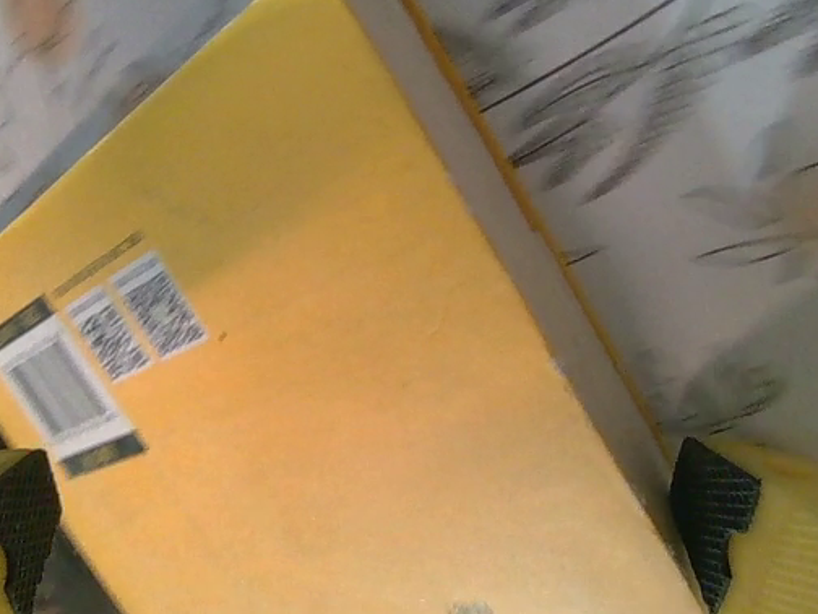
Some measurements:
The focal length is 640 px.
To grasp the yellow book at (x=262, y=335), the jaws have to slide left.
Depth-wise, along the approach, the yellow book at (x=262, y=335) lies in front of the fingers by 0.6 in.
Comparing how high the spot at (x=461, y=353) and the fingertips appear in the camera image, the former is higher.
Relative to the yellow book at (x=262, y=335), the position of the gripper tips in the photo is lower.
